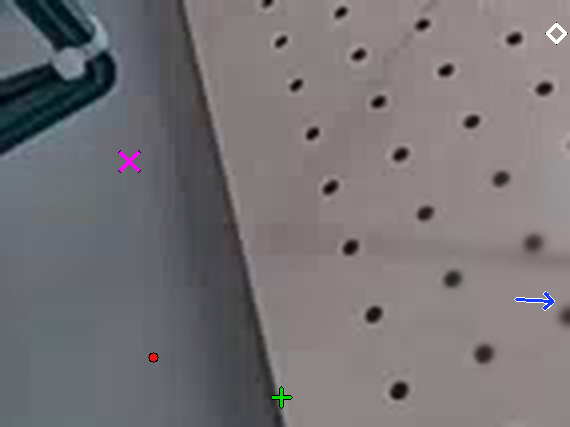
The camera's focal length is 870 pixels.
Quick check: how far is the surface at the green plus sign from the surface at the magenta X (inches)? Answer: Approx. 6.8 inches
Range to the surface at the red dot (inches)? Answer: Approx. 13.8 inches
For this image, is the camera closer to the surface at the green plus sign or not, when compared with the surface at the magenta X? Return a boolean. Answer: True
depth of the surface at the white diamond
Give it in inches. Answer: Approx. 12.5 inches
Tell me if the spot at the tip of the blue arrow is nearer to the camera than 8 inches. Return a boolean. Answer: False
